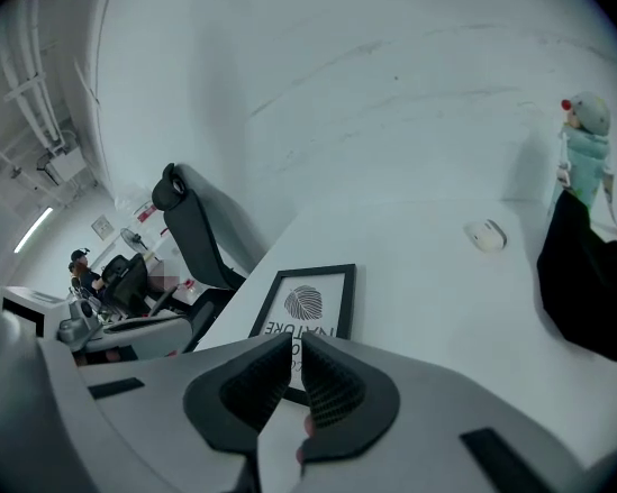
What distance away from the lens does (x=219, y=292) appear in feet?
3.151

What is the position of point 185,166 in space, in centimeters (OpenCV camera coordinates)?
(-52.9, -35.5, 59.8)

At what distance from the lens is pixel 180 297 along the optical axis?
1.057 m

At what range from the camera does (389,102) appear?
233mm

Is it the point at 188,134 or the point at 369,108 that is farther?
the point at 188,134

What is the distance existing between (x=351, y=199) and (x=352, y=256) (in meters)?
0.179

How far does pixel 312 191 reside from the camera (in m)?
0.446

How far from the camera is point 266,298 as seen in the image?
0.288 meters

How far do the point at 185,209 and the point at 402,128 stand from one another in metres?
0.810

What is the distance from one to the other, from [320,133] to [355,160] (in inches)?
3.73

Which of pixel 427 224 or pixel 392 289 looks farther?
pixel 427 224

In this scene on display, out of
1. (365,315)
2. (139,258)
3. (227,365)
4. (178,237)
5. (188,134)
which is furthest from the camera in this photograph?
(139,258)

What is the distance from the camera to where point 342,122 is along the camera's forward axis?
0.968 feet

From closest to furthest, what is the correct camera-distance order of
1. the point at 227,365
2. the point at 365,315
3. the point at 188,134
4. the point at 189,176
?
the point at 227,365 < the point at 365,315 < the point at 188,134 < the point at 189,176

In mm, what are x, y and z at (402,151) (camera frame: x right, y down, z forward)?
(184, -184, 283)

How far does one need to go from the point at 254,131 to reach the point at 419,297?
0.497 m

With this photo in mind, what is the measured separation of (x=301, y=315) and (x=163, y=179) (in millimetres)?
811

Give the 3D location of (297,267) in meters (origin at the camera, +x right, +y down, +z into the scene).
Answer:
(-0.022, 0.043, 0.337)

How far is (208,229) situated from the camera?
2.045 ft

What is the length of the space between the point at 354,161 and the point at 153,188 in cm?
135.8

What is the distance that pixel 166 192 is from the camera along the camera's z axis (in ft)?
2.152

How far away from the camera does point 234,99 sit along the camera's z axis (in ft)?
1.076

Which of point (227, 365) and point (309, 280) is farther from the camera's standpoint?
point (309, 280)
